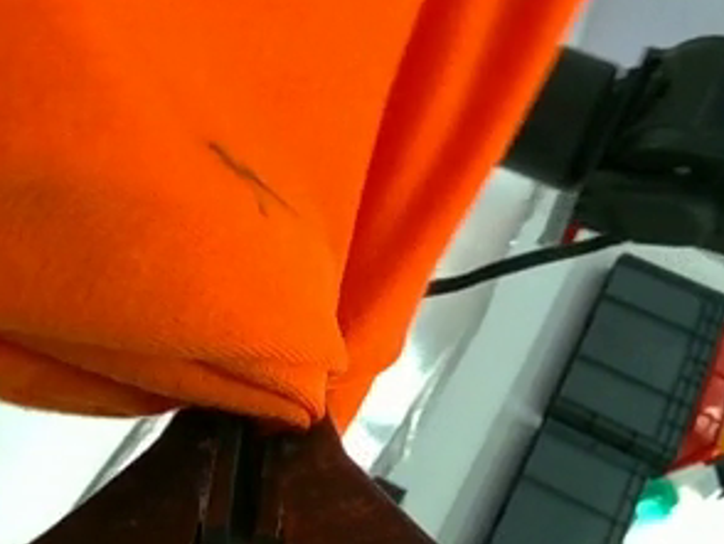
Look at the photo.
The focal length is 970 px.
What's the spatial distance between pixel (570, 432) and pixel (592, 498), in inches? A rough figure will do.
Straight line: 7in.
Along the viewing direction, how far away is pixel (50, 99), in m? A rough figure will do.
Somewhere near 0.10m.
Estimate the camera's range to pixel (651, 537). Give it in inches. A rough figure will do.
96in, roughly.
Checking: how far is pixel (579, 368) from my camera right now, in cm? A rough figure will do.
Around 255cm.
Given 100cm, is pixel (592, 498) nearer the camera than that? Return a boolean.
false
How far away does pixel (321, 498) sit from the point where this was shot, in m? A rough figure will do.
0.09m or so.
